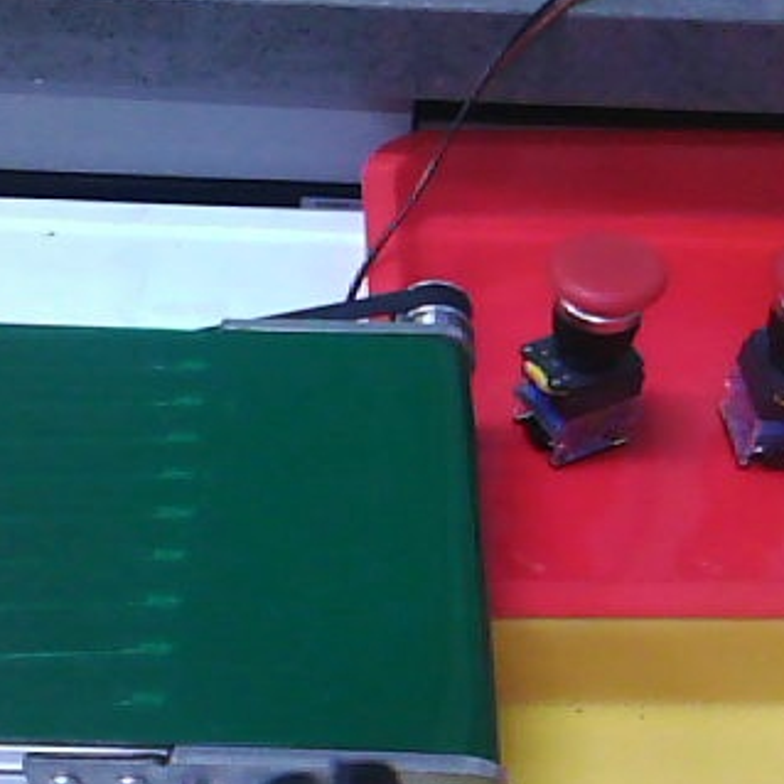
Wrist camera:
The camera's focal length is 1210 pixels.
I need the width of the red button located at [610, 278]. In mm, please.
About 34 millimetres, judging by the image.
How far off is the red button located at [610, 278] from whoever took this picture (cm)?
I'd estimate 38.0 centimetres.
